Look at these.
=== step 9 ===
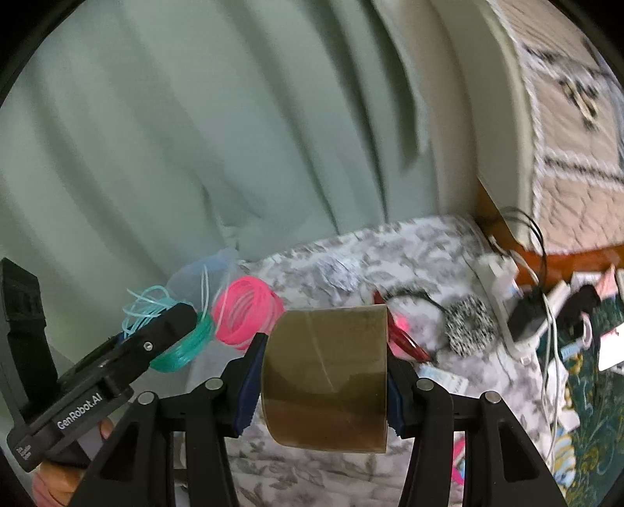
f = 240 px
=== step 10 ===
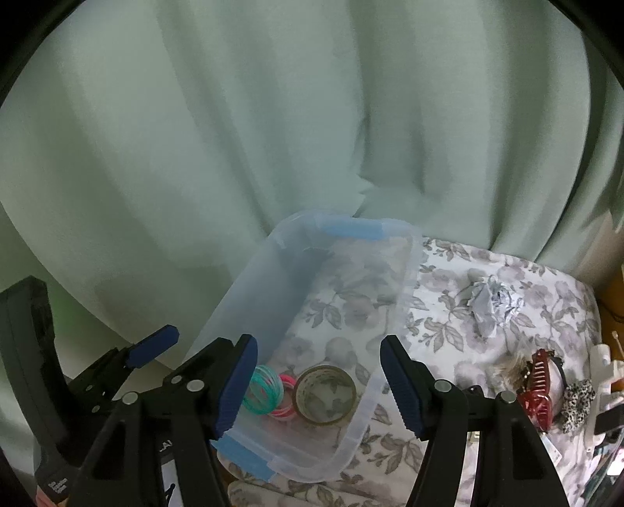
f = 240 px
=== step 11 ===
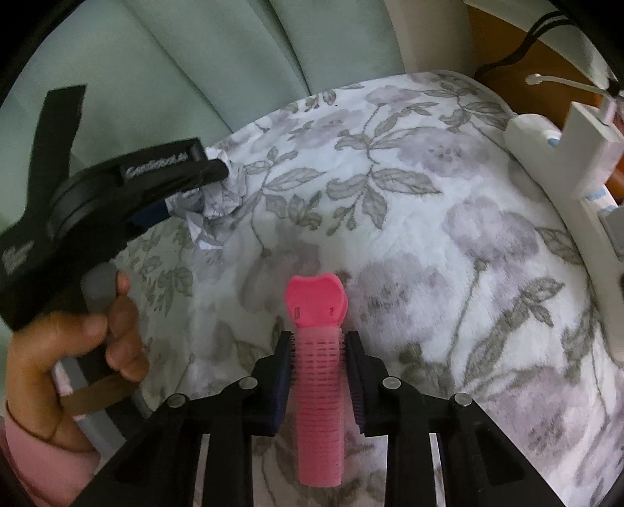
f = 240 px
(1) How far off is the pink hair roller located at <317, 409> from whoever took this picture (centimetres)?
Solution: 9.2
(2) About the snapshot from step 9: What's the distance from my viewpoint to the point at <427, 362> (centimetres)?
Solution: 28.6
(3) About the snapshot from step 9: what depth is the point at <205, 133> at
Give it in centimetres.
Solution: 34.8
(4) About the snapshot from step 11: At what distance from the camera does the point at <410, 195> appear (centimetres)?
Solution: 14.3
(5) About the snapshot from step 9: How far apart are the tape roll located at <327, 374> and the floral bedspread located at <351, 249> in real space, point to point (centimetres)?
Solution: 45.3
